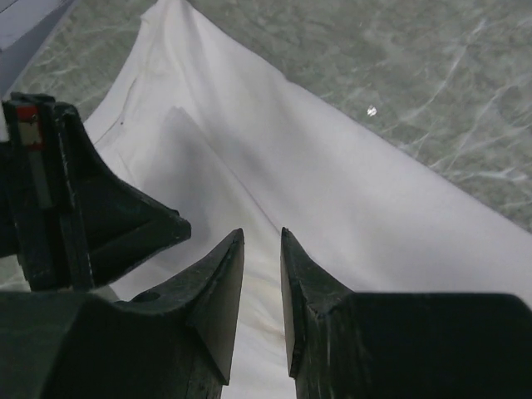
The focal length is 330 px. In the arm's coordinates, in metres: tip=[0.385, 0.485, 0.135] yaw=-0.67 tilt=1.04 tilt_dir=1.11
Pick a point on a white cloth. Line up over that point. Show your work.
White cloth: pixel (200, 124)
Where the gripper would land: (313, 239)
Offset right in the picture ≈ -0.101 m
Offset up in the picture ≈ 0.101 m
Picture right, in the arm's axes = (cos(yaw), sin(yaw)) = (cos(-0.67), sin(-0.67)) = (0.784, -0.621)
Picture up, in the arm's axes = (-sin(yaw), cos(yaw)) = (0.621, 0.784)
Move = offset right × picture right + offset up × picture up = -0.101 × (0.784, -0.621) + 0.101 × (0.621, 0.784) = (-0.016, 0.142) m
New position = tip + move = (0.385, 0.485) + (-0.016, 0.142) = (0.369, 0.627) m
Length of the move = √((-0.016)² + 0.142²) = 0.143 m
Lined up already (within 0.02 m)? 0.143 ≥ 0.02, so no
